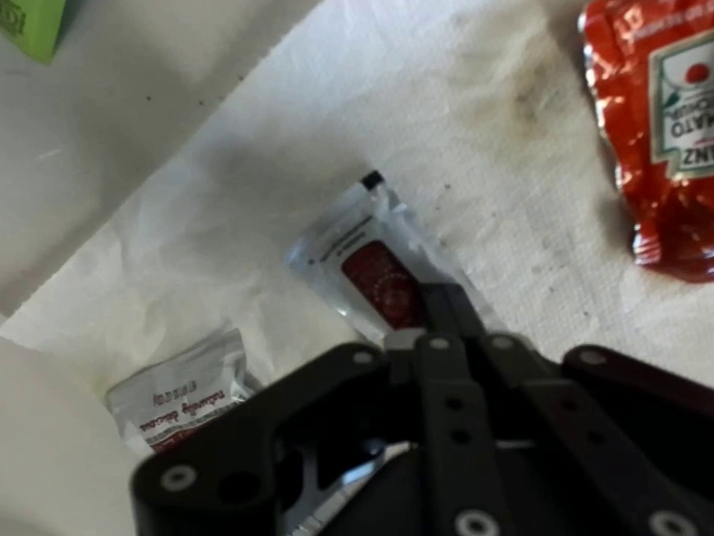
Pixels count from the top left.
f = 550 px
Operator: Which is at a greater distance from the camera, the point at (656,69) or the point at (289,294)?
Robot: The point at (289,294)
Operator: What's the camera depth reading for the point at (525,246), in cm?
Robot: 16.0 cm
Operator: Is the distance from the camera to the point at (657,48) smaller than the distance from the camera to the point at (86,42)? Return a boolean.
Robot: True
Operator: Determine the distance from the point at (525,246) to the point at (619,129). Measure in cm.
Robot: 3.9 cm
Operator: How far into the scene is the point at (619,129), counting from the camera, in cm?
Robot: 14.2 cm
Operator: Straight-line distance, the point at (289,294) to the point at (375,130), in cm?
Robot: 6.0 cm
Operator: Work out how far the point at (656,69) is from the point at (657,48). Measure in cm.
Robot: 0.5 cm
Operator: Guess how far the point at (375,130) is from the lens. Measure in cm.
Robot: 15.4 cm
